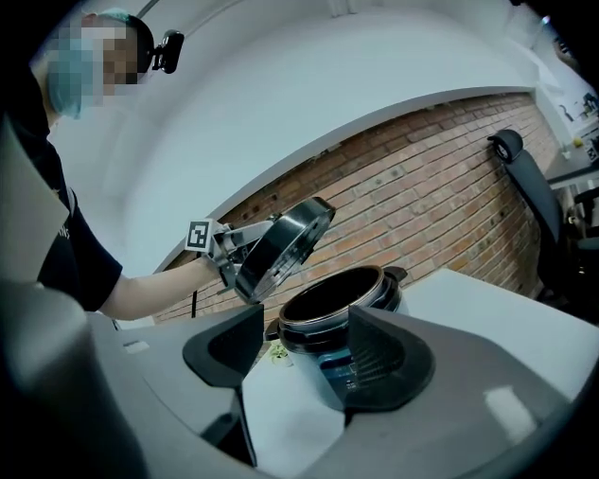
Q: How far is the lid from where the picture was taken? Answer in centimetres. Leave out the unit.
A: 16.1
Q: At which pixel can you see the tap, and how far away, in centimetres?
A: not visible
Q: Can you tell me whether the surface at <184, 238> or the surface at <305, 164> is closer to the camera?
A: surface at <305, 164>
